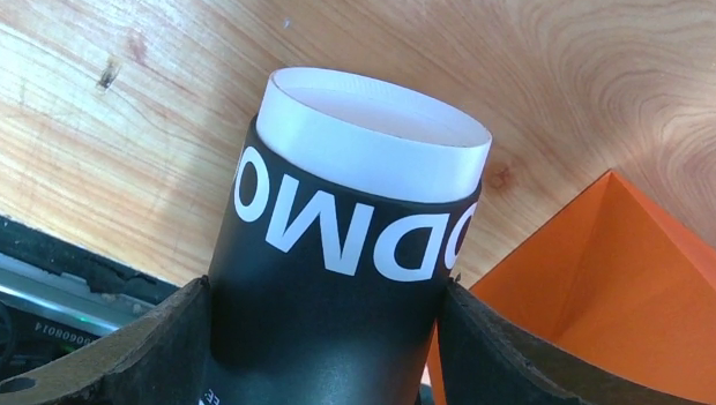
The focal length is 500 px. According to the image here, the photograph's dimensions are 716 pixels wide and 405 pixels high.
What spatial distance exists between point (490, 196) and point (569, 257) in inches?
1.45

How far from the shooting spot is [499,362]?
0.093m

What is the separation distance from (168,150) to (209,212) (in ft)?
0.096

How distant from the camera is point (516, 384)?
3.34 inches

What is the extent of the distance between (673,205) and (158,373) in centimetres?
20.5

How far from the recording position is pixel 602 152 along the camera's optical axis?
0.620 ft

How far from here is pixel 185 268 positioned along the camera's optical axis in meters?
0.204

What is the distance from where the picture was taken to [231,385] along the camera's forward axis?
0.131m

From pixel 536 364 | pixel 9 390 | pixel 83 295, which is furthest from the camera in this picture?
pixel 83 295

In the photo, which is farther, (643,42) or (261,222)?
(643,42)

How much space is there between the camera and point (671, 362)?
0.141m

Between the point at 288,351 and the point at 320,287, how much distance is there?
2.0cm

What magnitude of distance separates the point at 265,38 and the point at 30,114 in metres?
0.082

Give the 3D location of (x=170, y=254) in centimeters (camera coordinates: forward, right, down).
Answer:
(19.9, -7.7, 2.1)

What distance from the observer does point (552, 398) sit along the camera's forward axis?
72 mm

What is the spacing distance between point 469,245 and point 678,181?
0.272 ft

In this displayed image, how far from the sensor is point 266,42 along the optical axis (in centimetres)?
15.4

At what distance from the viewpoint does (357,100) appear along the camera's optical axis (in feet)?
0.411

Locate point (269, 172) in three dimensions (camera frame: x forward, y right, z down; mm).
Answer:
(115, -21, -7)

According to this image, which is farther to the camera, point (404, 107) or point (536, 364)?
point (404, 107)

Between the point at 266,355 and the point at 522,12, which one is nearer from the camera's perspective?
the point at 266,355

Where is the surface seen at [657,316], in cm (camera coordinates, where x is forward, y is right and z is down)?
(15.1, 8.9, 3.4)

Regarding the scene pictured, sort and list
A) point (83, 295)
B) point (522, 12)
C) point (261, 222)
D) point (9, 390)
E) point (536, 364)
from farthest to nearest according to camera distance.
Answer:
point (83, 295), point (522, 12), point (261, 222), point (536, 364), point (9, 390)
